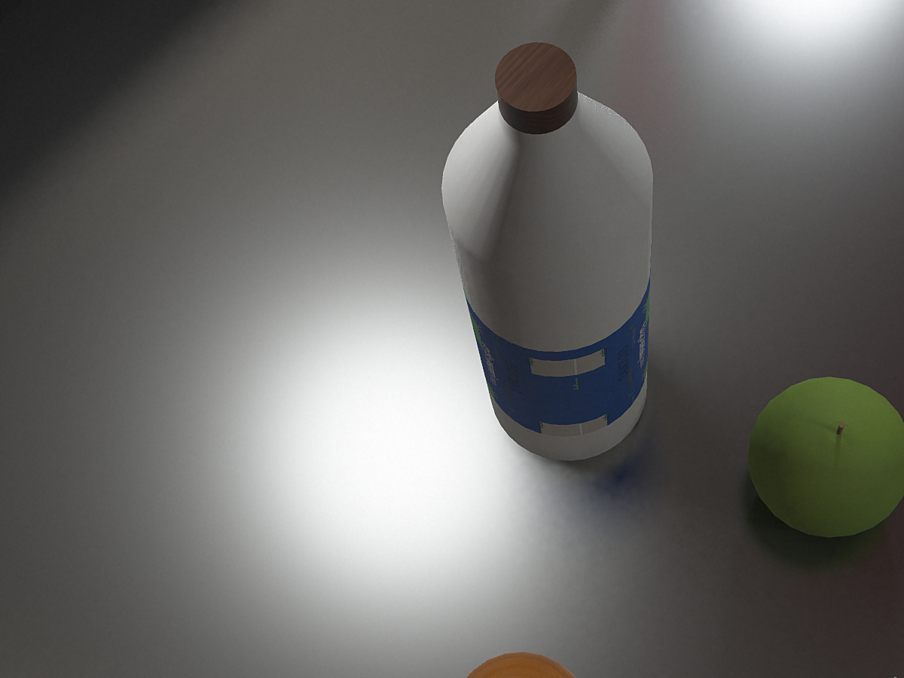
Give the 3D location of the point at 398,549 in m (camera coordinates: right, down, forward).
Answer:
(-0.029, 0.115, 0.788)

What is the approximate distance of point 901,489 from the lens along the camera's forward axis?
0.718 meters

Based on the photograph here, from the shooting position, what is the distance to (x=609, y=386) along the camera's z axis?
2.337 ft

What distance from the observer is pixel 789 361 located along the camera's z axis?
80.6 centimetres

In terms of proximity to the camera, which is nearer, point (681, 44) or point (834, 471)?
point (834, 471)

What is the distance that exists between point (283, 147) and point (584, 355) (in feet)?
1.028

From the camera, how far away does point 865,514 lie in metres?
0.714

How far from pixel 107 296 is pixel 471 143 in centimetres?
36.4

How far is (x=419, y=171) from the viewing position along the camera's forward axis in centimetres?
88.1

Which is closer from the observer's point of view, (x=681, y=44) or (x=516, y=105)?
(x=516, y=105)

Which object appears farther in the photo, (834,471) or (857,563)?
(857,563)

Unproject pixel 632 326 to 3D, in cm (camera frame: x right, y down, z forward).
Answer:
(8.4, -0.6, 67.1)

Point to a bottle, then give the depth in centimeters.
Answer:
[554,256], 57.9 centimeters

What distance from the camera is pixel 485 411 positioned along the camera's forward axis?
2.672 feet

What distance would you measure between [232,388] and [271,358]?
0.028 m

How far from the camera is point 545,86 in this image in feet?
1.736

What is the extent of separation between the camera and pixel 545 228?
571 millimetres

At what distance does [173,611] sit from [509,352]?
256 mm
